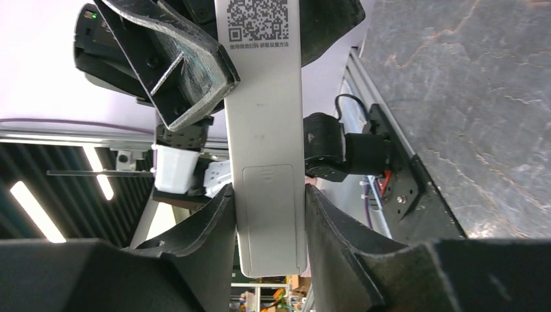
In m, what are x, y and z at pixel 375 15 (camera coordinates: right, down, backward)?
(0.184, -0.254, -0.505)

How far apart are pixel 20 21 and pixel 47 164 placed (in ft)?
9.08

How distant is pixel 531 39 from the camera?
0.21 m

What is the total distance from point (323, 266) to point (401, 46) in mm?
410

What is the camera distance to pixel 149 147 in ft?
2.55

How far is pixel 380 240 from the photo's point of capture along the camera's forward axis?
0.07 metres

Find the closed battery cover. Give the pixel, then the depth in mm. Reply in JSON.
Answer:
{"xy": [272, 217], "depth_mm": 137}

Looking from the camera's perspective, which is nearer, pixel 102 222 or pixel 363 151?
pixel 363 151

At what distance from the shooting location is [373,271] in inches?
1.89

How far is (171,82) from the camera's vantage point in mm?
154

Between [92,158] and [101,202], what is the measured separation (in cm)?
68.3

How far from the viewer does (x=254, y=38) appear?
0.372 ft

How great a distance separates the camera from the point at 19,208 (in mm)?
2555

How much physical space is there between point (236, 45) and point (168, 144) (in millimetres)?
250

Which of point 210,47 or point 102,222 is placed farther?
point 102,222

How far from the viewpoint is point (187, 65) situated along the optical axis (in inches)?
5.32

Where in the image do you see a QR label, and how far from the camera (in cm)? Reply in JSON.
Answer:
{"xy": [257, 19], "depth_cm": 11.2}

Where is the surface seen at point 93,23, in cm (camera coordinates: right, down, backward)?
(-13.9, -10.2, -21.4)

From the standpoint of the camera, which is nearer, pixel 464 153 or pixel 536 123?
pixel 536 123
